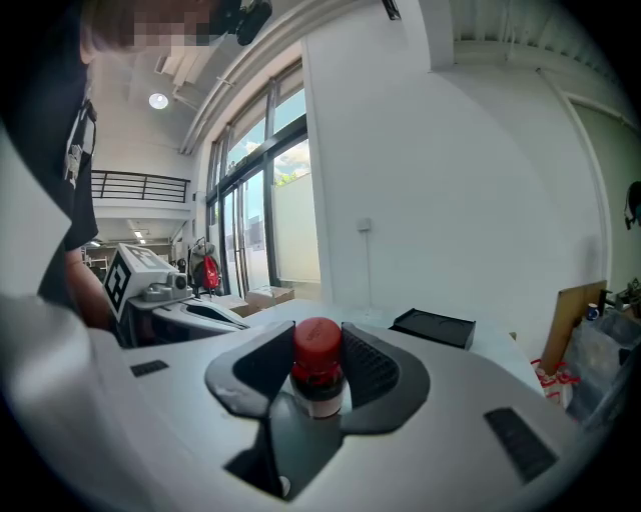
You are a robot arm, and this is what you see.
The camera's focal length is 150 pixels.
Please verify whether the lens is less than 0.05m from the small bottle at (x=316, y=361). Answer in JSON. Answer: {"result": false}
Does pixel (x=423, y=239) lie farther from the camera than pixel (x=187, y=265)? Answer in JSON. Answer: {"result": false}
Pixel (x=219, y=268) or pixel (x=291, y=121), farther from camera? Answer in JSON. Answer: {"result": "pixel (x=219, y=268)"}
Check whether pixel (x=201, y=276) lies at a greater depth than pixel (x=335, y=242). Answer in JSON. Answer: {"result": true}
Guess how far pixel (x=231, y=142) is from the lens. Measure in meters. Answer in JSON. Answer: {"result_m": 2.79}
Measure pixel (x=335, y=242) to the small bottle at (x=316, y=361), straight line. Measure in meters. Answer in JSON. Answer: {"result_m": 1.06}
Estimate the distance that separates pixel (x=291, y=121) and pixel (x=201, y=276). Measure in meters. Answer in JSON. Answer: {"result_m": 3.03}
